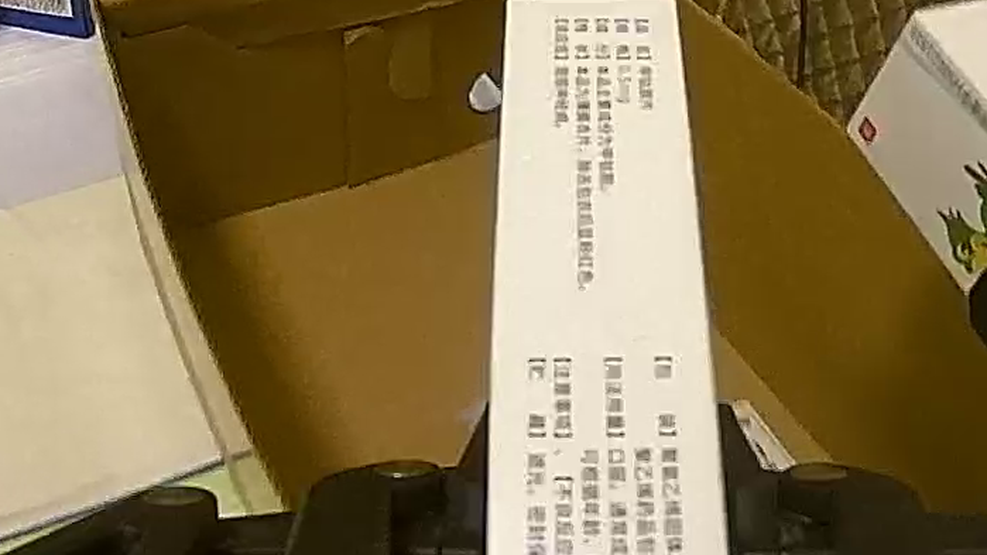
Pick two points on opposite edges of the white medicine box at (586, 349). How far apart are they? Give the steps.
True size ≈ 2.4 cm
Edges: (489, 349), (712, 349)
Size in pixels = 712 - 489 = 223 px
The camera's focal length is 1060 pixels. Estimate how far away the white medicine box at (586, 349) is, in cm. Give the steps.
Depth = focal length × true size / size in pixels = 1060 × 2.4 / 223 = 11.4 cm
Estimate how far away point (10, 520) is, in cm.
32.7
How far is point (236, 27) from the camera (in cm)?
39.7
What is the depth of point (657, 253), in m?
0.12
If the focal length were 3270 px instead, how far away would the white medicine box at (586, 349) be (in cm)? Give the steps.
Depth = focal length × true size / size in pixels = 3270 × 2.4 / 223 = 35.2 cm
